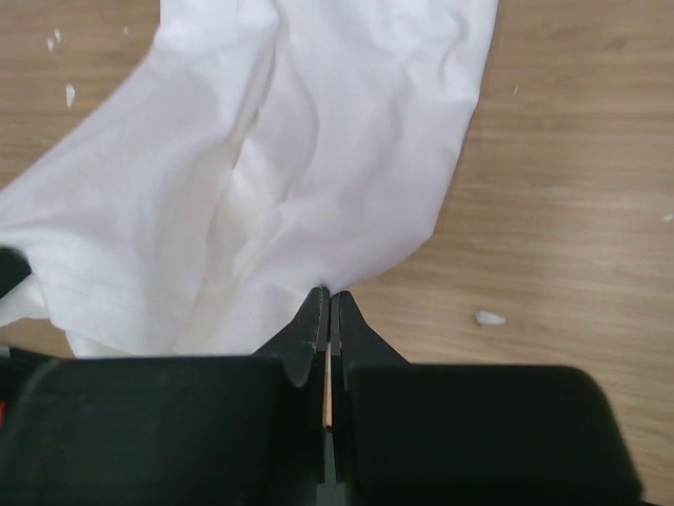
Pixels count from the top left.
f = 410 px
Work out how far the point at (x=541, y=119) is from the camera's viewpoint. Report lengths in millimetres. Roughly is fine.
Around 219 mm.
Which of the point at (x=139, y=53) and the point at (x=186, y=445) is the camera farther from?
The point at (x=139, y=53).
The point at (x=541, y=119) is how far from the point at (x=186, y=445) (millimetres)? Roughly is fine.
Around 239 mm.
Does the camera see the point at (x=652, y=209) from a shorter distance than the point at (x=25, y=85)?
Yes.
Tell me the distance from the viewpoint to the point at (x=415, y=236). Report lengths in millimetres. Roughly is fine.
Around 243 mm.
